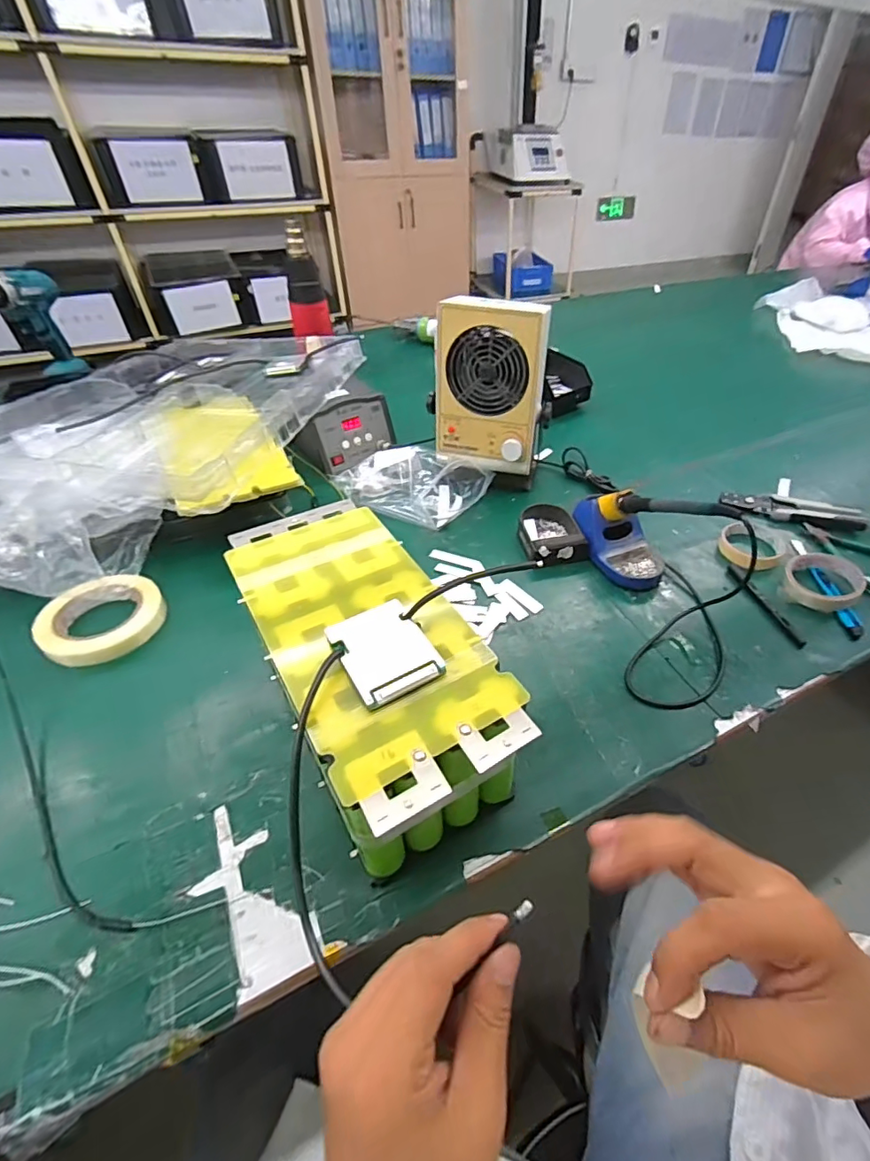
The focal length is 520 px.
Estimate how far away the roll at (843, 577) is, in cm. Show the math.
Opposite edges: (783, 582), (867, 582)
Physical size: about 10.6 cm
Size in pixels = 867 - 783 = 84 px
Distance from the camera = focal length * physical size / size in pixels = 520 * 10.6 / 84 = 65.6 cm
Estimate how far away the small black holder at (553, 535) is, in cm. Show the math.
Opposite edges: (519, 539), (585, 539)
Physical size: about 9.0 cm
Size in pixels = 585 - 519 = 66 px
Distance from the camera = focal length * physical size / size in pixels = 520 * 9.0 / 66 = 70.9 cm
